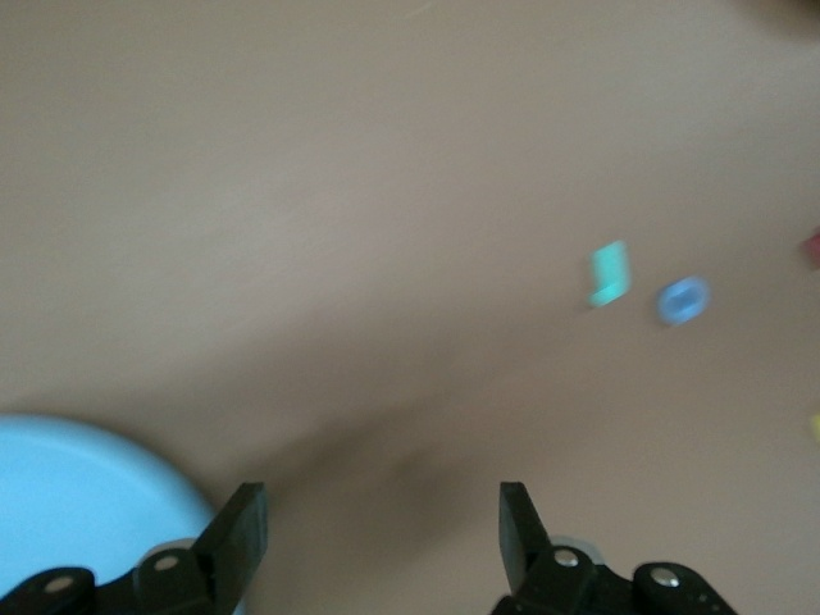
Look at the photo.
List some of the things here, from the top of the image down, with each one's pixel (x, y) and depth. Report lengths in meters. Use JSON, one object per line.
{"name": "turquoise plastic piece", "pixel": [610, 264], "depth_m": 0.292}
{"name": "turquoise plastic piece", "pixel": [686, 299], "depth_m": 0.307}
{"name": "turquoise plastic piece", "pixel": [72, 493], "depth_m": 0.229}

